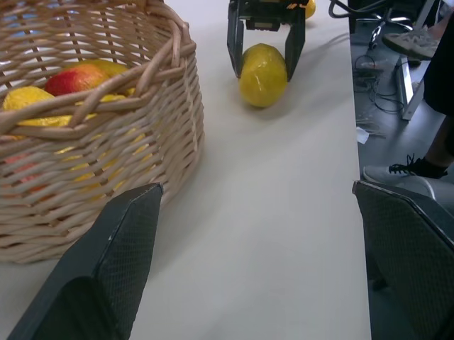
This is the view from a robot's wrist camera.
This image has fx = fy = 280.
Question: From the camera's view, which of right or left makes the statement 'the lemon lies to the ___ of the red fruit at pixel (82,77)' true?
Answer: Right

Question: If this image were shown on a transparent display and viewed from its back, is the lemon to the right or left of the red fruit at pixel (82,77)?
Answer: Left

